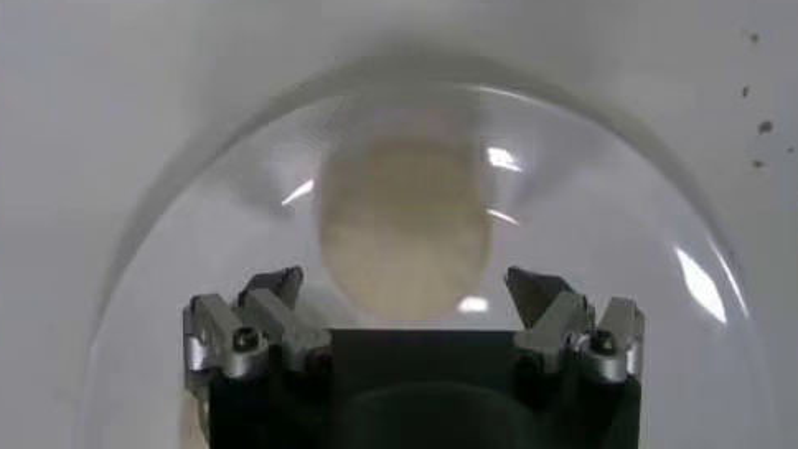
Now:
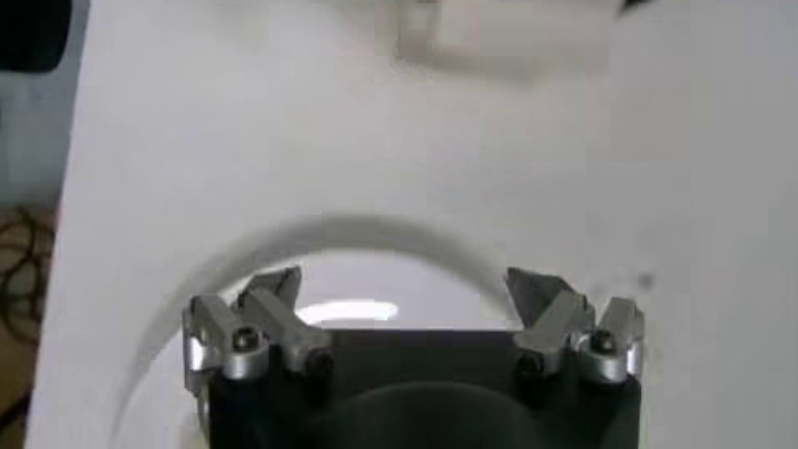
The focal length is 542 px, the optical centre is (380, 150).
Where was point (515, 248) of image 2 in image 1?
[590, 169]
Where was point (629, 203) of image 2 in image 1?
[748, 89]
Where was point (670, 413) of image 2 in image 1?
out of view
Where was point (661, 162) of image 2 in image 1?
[789, 25]
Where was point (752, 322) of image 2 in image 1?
out of view
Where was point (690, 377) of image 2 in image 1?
out of view
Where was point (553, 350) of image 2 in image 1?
on the gripper
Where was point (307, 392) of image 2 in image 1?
on the gripper
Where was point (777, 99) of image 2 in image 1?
out of view
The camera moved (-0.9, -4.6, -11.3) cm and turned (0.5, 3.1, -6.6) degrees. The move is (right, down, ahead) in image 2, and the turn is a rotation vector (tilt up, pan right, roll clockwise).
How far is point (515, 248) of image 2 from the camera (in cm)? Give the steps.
In image 1: (590, 169)
Lens distortion: small
With the camera's turn undone = (590, 169) rotated by (-0.5, -3.1, 6.6) degrees = (553, 195)
Shift in y = 195 − 248 = -53 px
Pixels from centre = 195 − 150 = 45 px
Depth = (focal length × move down − pixels from centre × move ahead) / shift = (542 × (-4.6) − 45 × (-11.3)) / (-53) = (-2493.2 − (-508.5)) / (-53) = -1984.7 / (-53) = 37.4 cm
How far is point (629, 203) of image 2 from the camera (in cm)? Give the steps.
In image 1: (748, 89)
Lens distortion: small
With the camera's turn undone = (748, 89) rotated by (-0.5, -3.1, 6.6) degrees = (711, 135)
Shift in x = 711 − 629 = 82 px
Pixels from centre = 711 − 380 = 331 px
Depth = (focal length × move right − pixels from centre × move ahead) / shift = (542 × (-0.9) − 331 × (-11.3)) / 82 = (-487.8 − (-3740.3)) / 82 = 3252.5 / 82 = 39.7 cm
